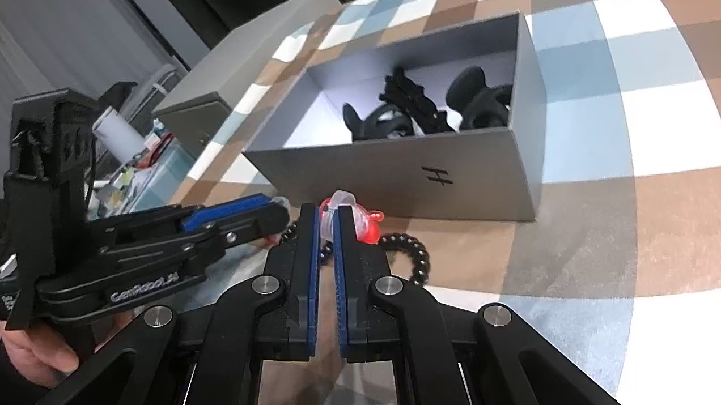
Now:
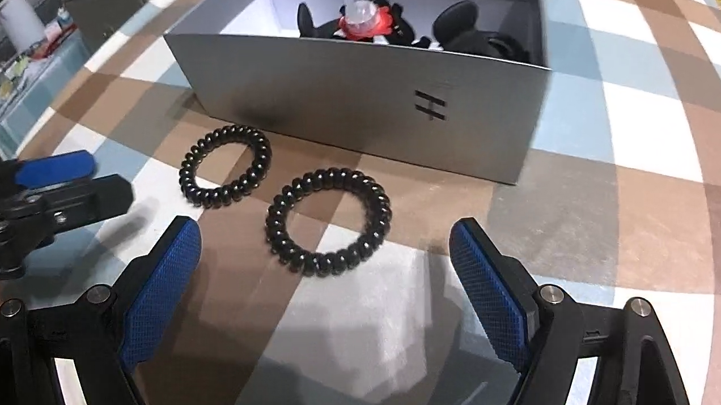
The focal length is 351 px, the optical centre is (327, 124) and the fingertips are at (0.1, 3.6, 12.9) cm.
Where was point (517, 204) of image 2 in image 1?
[538, 237]
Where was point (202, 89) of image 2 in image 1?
[282, 189]
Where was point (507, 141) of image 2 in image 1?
[506, 191]
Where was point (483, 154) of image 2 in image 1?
[494, 204]
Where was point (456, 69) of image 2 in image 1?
[445, 146]
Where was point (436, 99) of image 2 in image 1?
[440, 170]
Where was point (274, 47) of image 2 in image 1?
[322, 154]
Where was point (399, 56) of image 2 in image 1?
[406, 145]
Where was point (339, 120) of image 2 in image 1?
[384, 196]
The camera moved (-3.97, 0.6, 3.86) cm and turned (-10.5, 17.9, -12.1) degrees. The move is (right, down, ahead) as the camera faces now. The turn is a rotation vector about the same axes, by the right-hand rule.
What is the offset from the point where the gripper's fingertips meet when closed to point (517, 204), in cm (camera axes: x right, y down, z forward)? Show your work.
Same point in image 1: (538, 237)
Lens distortion: large, but it mostly cancels out here
Without the rotation = (538, 237) rotated by (10.5, -17.9, 12.1) degrees = (387, 185)
Disparity in x = 387 - 517 = -130 px
Pixels from centre = 387 - 327 = 60 px
Depth = (focal length * move right - pixels from centre * move ahead) / disparity = (351 * (-3.97) - 60 * 3.86) / (-130) = (-1393.47 - 231.6) / (-130) = -1625.07 / (-130) = 12.5 cm
Right of the camera: about 7.7 cm
Down from the camera: about 3.2 cm
From the fingertips = (right, down, depth) - fingertips = (7.7, 3.2, 12.5) - (0.1, 3.6, 12.9) = (7.6, -0.4, -0.4) cm
Is that point where the fingertips would close? no
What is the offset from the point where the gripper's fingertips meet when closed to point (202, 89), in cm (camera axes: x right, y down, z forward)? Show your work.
Same point in image 1: (282, 189)
Lens distortion: too large to triangulate
Depth: about 18.9 cm
Right of the camera: about -7.1 cm
Down from the camera: about -2.0 cm
From the fingertips = (right, down, depth) - fingertips = (-7.1, -2.0, 18.9) - (0.1, 3.6, 12.9) = (-7.2, -5.6, 6.0) cm
Is that point where the fingertips would close? no
